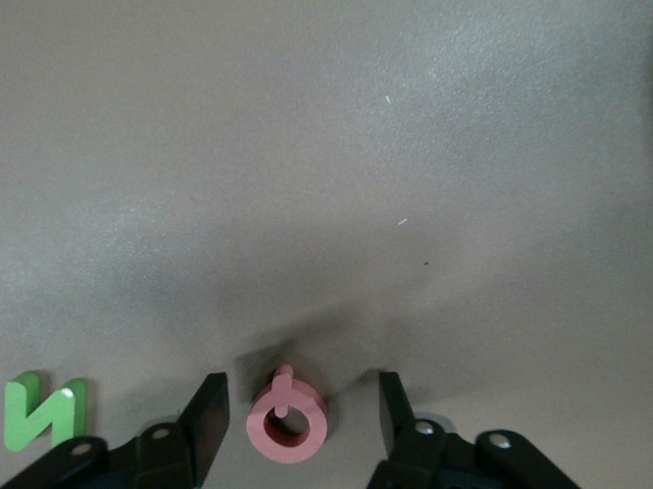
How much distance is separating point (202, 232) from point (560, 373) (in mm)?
152

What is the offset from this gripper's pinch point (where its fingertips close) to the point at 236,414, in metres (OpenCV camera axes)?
(-0.028, 0.011, 0.002)

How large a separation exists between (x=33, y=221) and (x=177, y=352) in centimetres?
7.8

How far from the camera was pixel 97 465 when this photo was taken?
10.1 centimetres

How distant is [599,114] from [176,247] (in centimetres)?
16.6

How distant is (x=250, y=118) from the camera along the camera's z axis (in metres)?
0.147

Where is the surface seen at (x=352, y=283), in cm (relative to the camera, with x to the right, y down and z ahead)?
(0.9, 1.5, 15.5)

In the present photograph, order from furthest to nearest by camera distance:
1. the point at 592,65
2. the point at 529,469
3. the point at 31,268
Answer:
1. the point at 31,268
2. the point at 592,65
3. the point at 529,469

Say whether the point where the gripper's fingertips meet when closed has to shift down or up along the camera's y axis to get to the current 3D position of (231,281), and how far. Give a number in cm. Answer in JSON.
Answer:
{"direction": "up", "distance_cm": 4.6}

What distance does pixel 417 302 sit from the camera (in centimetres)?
15.4

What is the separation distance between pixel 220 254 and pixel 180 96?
62 millimetres

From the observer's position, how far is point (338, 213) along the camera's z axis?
0.495 ft

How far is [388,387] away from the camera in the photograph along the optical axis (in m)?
0.140

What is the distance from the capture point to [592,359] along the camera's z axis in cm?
15.4

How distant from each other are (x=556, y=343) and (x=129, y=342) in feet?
0.567

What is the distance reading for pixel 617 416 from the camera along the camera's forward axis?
0.157 meters

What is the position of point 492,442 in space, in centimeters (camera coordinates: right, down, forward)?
(4.3, 5.2, 10.3)

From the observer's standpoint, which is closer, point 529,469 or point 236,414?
point 529,469

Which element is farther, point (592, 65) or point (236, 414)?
point (236, 414)

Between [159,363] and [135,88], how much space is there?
0.361 feet

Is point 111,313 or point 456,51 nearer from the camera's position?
point 456,51

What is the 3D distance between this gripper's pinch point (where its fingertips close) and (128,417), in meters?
0.077

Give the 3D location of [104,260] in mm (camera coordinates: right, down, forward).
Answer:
(-91, 6, 158)

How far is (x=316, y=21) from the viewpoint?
142mm

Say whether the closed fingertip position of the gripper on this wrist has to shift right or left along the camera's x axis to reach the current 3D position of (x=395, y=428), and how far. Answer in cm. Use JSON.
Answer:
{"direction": "right", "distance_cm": 3.1}

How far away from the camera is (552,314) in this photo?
0.152m

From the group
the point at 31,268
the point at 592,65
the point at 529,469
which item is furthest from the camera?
the point at 31,268
